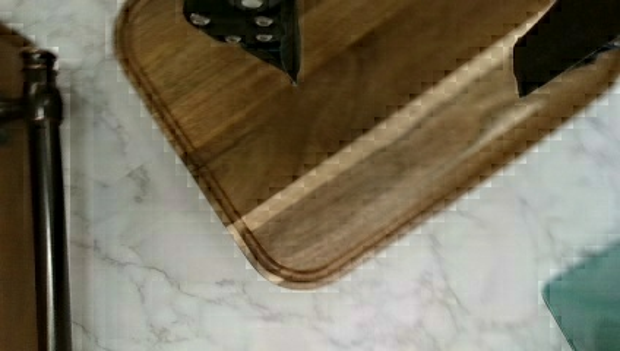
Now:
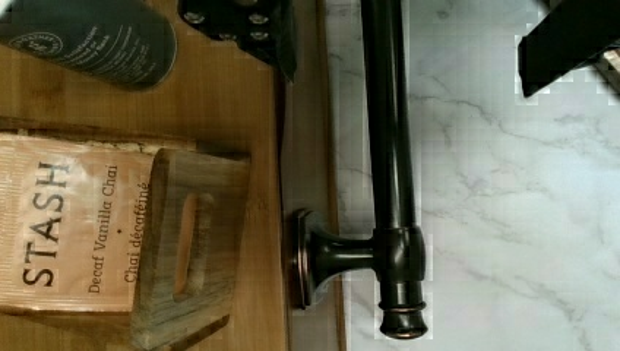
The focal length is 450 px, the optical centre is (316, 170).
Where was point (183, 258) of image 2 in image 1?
out of view
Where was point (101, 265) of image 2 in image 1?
out of view
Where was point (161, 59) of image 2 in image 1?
out of view
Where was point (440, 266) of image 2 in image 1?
out of view
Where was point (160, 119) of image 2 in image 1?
out of view
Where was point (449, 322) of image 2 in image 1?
out of view
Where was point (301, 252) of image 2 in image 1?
out of view
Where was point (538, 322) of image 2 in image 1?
out of view
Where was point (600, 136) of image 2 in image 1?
[245, 296]
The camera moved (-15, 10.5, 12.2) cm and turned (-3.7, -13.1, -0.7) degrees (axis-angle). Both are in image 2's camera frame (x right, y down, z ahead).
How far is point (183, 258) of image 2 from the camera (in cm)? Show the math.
In image 1: out of view, so can't triangulate
Depth ≈ 17.5 cm
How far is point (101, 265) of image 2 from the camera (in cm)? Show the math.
In image 1: out of view, so can't triangulate
Depth ≈ 17.6 cm
